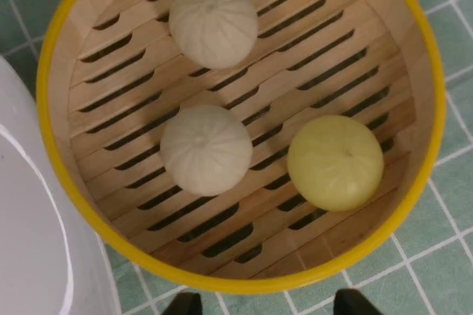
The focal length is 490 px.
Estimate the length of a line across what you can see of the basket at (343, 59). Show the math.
True size ≈ 21.4 cm
Edges: (45, 146), (438, 146)
Apparent size = 438 - 45 = 393 px
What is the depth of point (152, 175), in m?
0.30
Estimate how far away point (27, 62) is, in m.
0.34
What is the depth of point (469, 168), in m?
0.34
